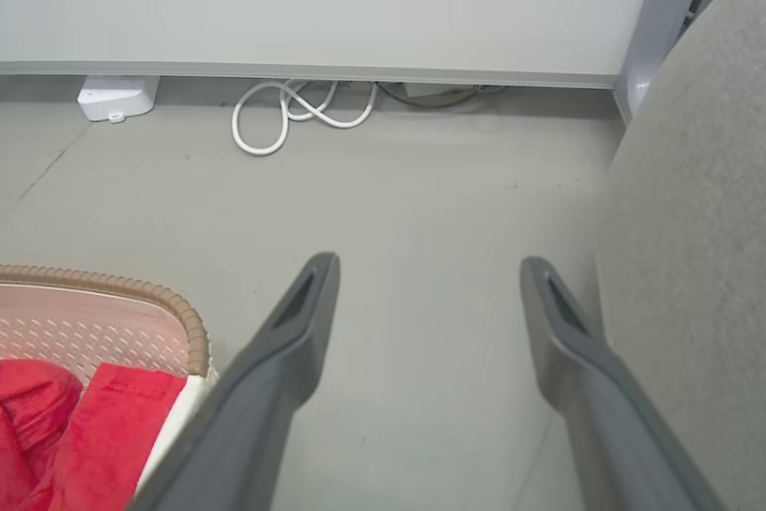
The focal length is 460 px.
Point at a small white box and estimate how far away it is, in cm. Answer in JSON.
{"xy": [118, 95], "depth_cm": 63.7}
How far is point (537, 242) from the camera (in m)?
0.51
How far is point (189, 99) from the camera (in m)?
0.68
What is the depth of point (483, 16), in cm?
52.1
